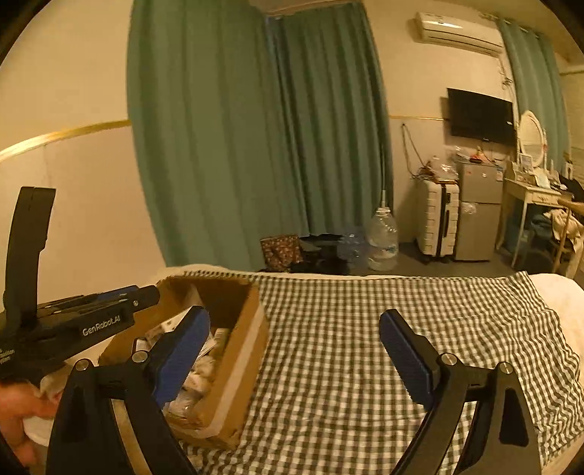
the surface at <428, 89> depth: 1.40 meters
closer to viewer the surface at <247, 248> vs the surface at <428, 396>: the surface at <428, 396>
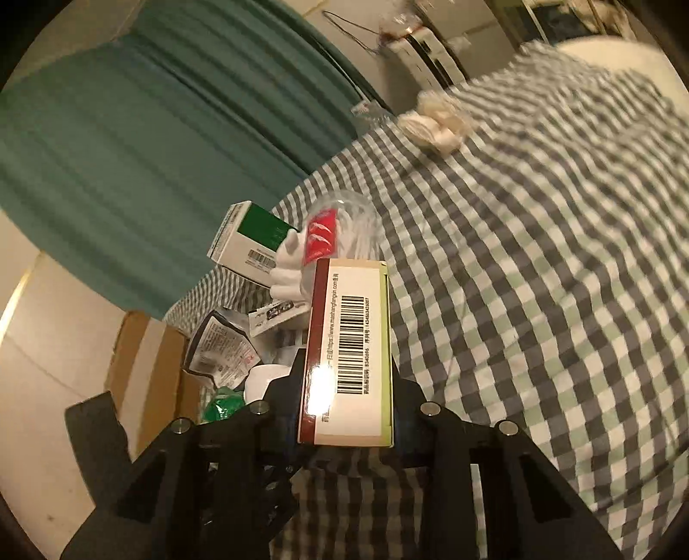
the surface at <206, 185> depth: 1.21 meters
closer to viewer the surface at <123, 293> vs the surface at <398, 297>: the surface at <398, 297>
